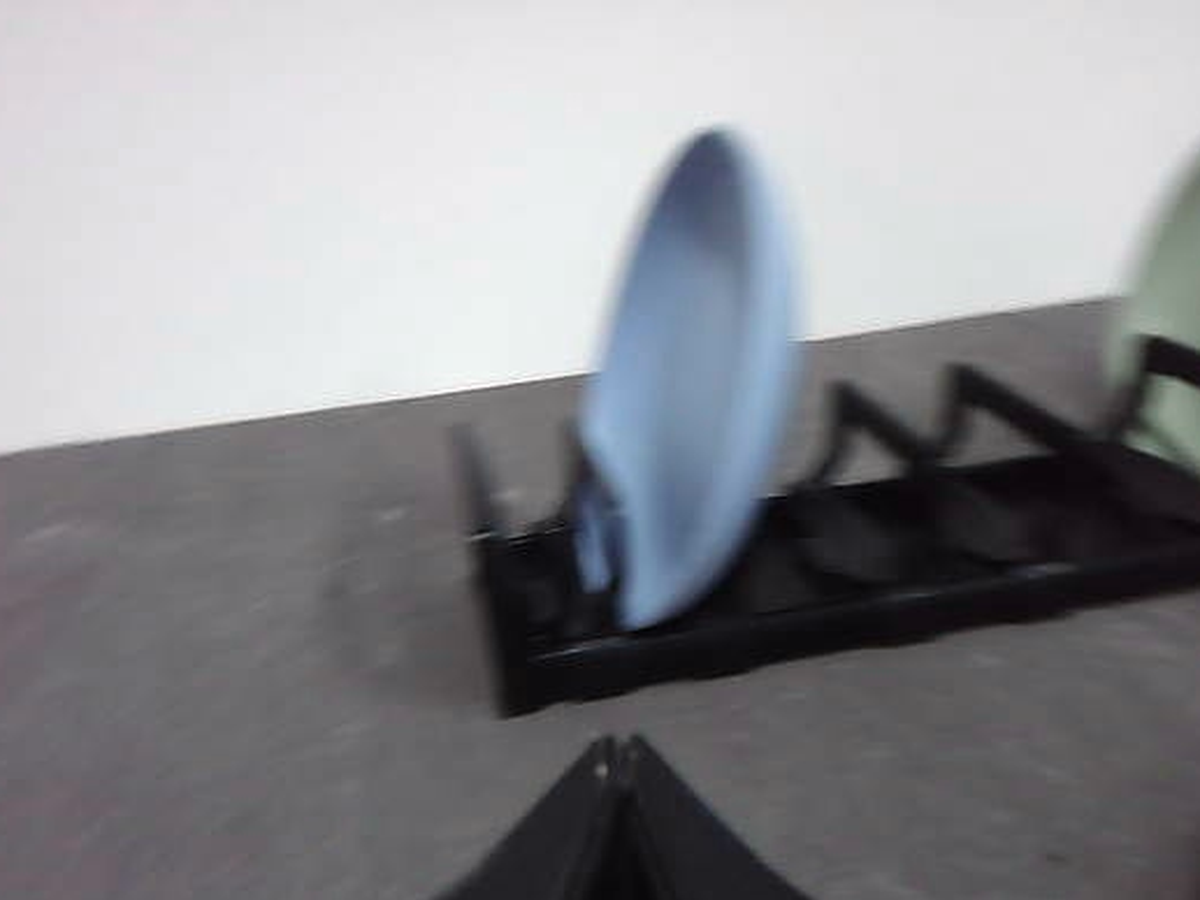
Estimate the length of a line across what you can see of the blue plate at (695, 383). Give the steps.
Physical size: about 17.5 cm
Edges: (630, 629), (749, 154)
Size in pixels = sqrt((749 - 630)^2 + (629 - 154)^2) = 490 px
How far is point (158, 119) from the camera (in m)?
0.632
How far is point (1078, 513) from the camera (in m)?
0.504
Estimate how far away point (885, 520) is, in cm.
50.3
